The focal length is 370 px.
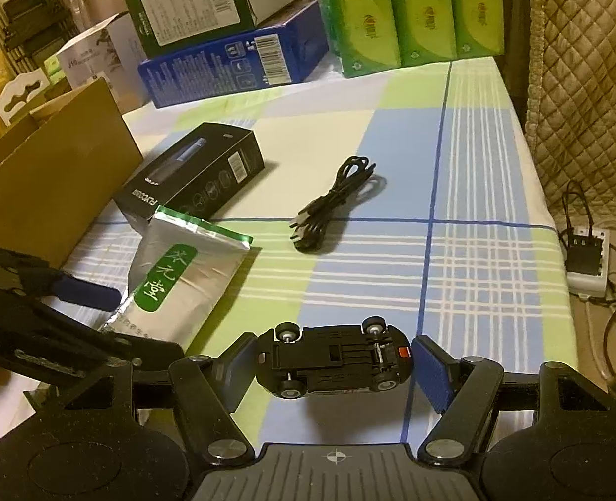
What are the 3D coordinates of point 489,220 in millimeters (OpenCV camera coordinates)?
(129, -22, 242)

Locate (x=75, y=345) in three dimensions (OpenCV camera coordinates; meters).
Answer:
(-0.105, 0.042, 0.139)

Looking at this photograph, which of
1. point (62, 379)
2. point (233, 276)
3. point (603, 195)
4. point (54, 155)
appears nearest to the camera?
point (62, 379)

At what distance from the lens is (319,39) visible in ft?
1.679

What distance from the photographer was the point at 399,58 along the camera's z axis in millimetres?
441

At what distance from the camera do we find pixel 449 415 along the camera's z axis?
0.213ft

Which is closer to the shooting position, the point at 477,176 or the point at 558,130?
the point at 477,176

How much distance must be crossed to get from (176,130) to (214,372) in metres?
0.459

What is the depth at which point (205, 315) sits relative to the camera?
9.12 inches

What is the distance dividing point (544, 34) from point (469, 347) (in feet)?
1.685

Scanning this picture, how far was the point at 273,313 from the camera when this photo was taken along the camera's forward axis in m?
0.237

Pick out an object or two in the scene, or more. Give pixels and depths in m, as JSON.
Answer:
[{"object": "upturned black toy car", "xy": [337, 364], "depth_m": 0.130}]

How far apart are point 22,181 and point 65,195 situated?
5.9 cm

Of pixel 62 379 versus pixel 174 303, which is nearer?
pixel 62 379

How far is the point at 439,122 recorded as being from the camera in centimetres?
33.9

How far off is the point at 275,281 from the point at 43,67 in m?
1.796

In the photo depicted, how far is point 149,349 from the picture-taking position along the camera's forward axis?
181 mm

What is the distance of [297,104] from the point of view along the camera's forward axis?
436 millimetres
